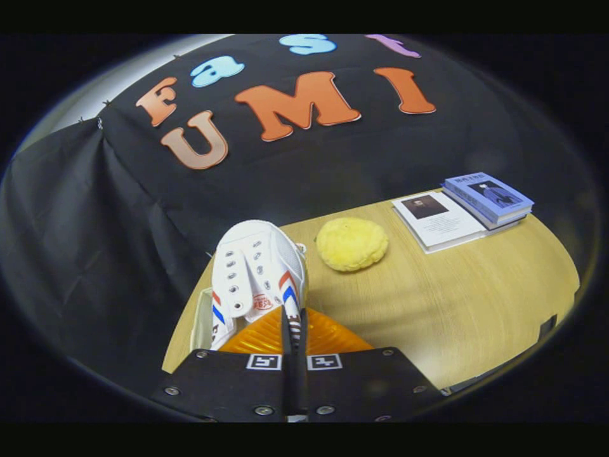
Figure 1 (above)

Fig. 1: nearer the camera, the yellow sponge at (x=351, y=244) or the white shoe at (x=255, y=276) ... the white shoe
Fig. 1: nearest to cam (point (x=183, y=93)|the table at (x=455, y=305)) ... the table at (x=455, y=305)
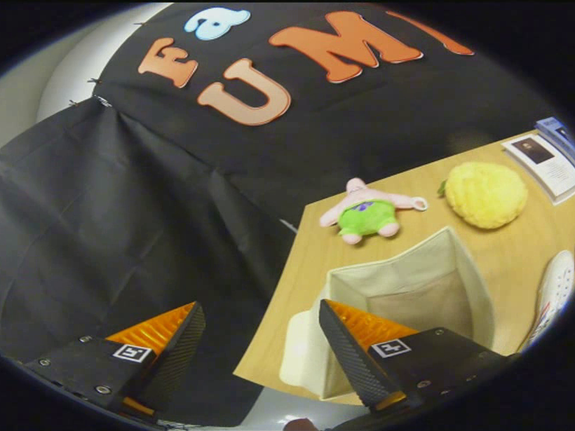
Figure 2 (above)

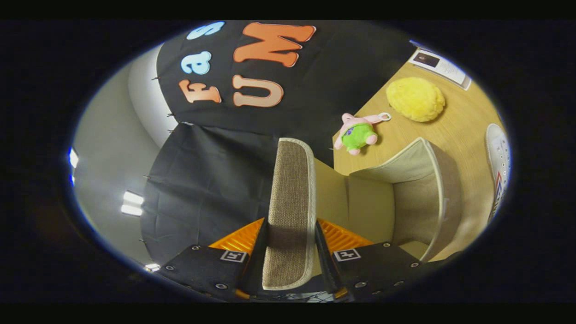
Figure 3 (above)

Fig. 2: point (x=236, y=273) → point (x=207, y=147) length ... 17.2 inches
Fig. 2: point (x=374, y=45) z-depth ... 13.3 inches
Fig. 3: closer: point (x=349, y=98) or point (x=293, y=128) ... point (x=349, y=98)
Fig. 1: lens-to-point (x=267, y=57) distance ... 15.5 inches
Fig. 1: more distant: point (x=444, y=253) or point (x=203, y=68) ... point (x=203, y=68)
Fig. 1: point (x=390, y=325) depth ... 11.2 inches
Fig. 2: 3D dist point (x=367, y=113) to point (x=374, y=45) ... 6.6 inches
